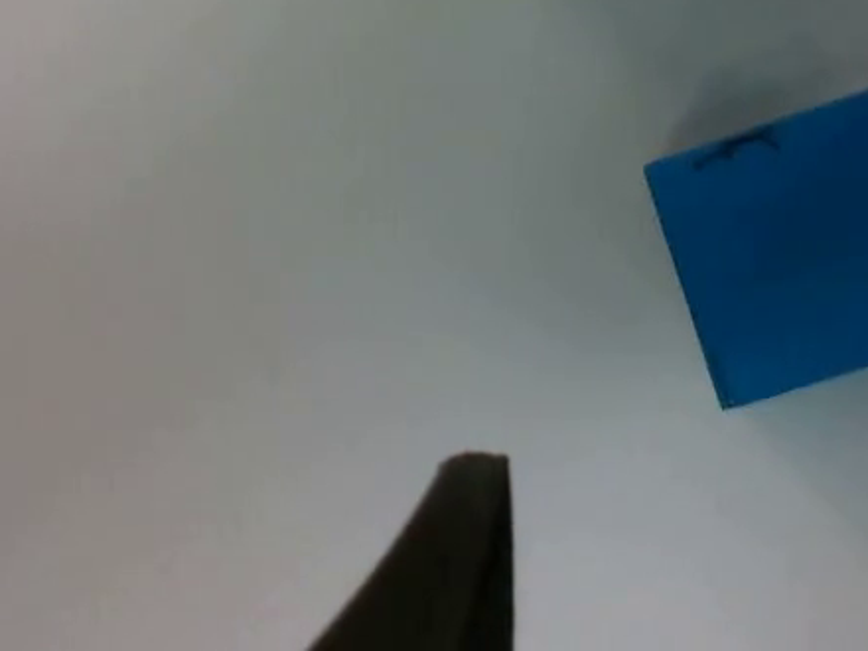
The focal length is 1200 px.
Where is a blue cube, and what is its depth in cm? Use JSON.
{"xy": [821, 267], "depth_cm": 21.8}
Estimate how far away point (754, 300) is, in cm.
21.8
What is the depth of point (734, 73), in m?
0.27
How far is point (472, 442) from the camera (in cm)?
27.0
